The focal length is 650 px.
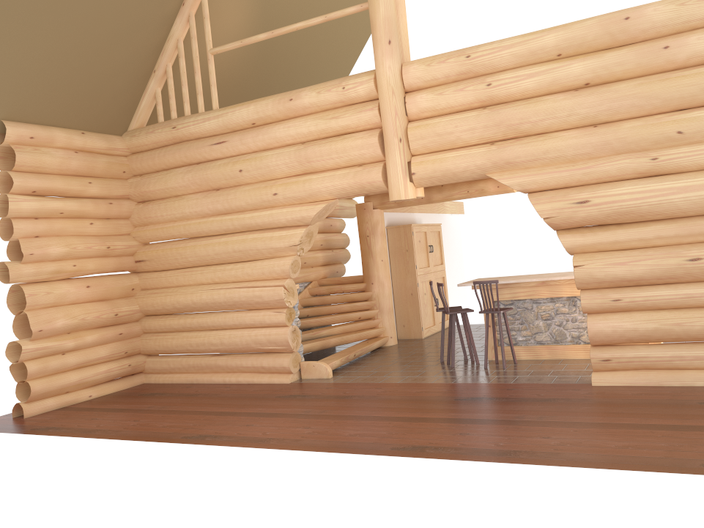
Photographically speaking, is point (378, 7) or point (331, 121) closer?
point (378, 7)

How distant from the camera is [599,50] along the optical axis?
26.3ft

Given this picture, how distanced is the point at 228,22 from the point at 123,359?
634 centimetres

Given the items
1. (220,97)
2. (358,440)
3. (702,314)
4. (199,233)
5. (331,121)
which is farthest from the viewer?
(220,97)

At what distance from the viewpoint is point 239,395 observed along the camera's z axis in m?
9.56

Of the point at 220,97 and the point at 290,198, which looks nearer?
the point at 290,198

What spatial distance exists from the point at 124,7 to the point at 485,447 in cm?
837

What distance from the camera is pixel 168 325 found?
442 inches

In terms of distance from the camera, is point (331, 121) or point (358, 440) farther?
point (331, 121)

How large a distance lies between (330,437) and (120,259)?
6.15 meters

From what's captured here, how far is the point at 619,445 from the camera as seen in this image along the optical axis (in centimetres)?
571

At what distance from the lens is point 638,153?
305 inches

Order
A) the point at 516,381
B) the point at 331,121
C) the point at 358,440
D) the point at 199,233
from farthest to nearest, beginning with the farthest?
the point at 199,233, the point at 331,121, the point at 516,381, the point at 358,440

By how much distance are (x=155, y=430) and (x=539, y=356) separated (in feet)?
18.8

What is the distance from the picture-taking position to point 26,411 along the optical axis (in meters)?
9.50

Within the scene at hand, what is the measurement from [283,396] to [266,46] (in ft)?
24.3

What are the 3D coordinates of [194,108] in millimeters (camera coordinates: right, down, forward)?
(-3040, -3011, 12549)

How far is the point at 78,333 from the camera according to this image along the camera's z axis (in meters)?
10.4

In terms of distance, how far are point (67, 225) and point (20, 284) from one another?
3.90 feet

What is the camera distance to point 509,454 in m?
5.77

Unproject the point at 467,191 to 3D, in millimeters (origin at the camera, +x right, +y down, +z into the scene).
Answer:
(2140, -1349, 12097)

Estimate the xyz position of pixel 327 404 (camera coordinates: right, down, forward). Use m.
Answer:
(-0.32, 1.82, 8.42)

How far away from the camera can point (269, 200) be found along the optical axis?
10.1 metres
